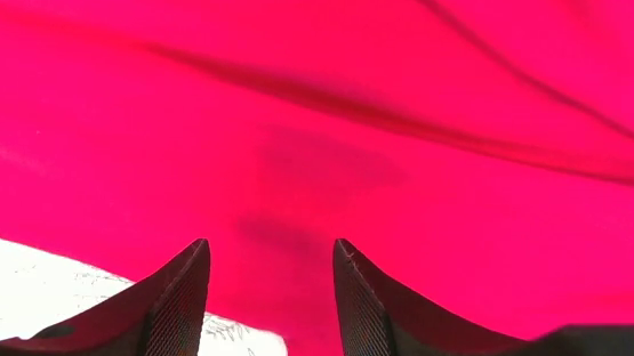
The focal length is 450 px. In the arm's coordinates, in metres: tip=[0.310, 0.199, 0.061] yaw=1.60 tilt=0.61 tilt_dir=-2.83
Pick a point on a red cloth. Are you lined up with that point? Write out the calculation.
Red cloth: at (409, 83)
Where the gripper would land if lowered vertically: (292, 206)
Offset right in the picture ≈ 0.044 m
Offset up in the picture ≈ 0.052 m
Picture right, in the arm's axes = (cos(yaw), sin(yaw)) = (cos(1.60), sin(1.60)) = (-0.029, 1.000)
Picture up, in the arm's axes = (-sin(yaw), cos(yaw)) = (-1.000, -0.029)
Move = offset right · picture right + offset up · picture up = 0.044 · (-0.029, 1.000) + 0.052 · (-1.000, -0.029) = (-0.053, 0.042) m
Goal = tip + move = (0.310, 0.199) + (-0.053, 0.042) = (0.257, 0.241) m
Distance to move = √((-0.053)² + 0.042²) = 0.068 m
Lined up (within 0.02 m)? 0.068 ≥ 0.02, so no
